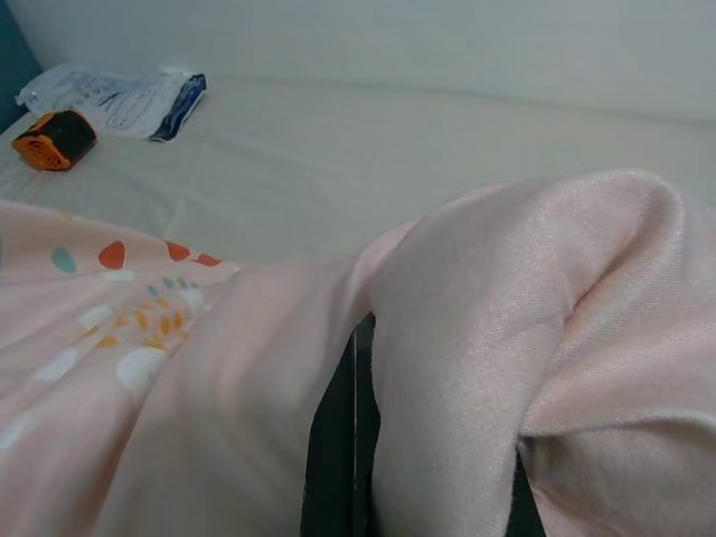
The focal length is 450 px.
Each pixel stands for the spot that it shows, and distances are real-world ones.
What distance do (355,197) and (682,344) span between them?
55.5 centimetres

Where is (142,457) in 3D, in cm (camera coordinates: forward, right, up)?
(10.7, -5.2, -4.6)

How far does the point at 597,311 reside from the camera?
76 mm

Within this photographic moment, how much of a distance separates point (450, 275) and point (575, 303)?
0.02 m

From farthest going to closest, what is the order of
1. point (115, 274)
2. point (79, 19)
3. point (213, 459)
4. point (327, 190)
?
point (79, 19), point (327, 190), point (115, 274), point (213, 459)

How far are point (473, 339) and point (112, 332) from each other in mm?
126

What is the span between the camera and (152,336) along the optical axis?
14.7cm

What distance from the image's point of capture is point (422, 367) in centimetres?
6.4

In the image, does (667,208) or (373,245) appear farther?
(373,245)

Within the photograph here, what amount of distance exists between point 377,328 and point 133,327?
4.05 inches

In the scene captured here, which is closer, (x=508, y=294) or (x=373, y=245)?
(x=508, y=294)

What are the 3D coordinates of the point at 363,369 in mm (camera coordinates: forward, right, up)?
(79, 0, -18)

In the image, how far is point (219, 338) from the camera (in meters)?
0.13

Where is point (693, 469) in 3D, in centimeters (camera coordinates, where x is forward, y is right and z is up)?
(7.2, 5.2, -3.2)

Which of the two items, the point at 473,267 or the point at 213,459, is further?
the point at 213,459

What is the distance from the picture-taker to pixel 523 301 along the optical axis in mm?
65

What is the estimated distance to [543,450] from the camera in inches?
3.14

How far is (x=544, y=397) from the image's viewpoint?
2.92 inches

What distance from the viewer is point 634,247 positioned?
7.9 centimetres

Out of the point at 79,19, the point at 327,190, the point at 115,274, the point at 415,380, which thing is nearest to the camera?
the point at 415,380

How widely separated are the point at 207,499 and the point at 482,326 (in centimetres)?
7.5

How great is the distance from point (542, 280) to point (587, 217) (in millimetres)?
17

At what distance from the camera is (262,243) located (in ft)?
1.85
